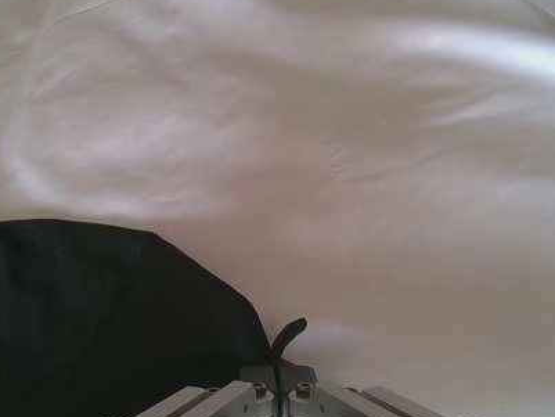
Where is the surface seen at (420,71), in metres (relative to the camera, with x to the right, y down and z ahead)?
(0.087, -0.083, 0.343)

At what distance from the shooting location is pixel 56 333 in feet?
0.886

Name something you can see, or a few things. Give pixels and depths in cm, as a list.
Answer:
- black fabric (20, 371): 25.7 cm

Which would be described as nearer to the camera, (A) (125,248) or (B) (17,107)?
(A) (125,248)

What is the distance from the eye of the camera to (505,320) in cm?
21.5

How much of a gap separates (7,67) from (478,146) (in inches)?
18.41

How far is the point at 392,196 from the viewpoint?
0.283m

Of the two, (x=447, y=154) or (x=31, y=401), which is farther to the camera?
(x=447, y=154)

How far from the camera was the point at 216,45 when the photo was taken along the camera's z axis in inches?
17.54

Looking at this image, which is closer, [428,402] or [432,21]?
[428,402]

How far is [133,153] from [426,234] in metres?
0.214

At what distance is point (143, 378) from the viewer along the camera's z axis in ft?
0.786

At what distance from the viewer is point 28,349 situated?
0.266 m

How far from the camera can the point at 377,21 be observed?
1.275 ft

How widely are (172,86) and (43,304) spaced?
0.204 meters

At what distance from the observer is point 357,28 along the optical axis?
0.393 m

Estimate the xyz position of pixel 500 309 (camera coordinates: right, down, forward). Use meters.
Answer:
(0.089, 0.041, 0.220)

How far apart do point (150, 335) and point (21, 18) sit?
1.732 ft
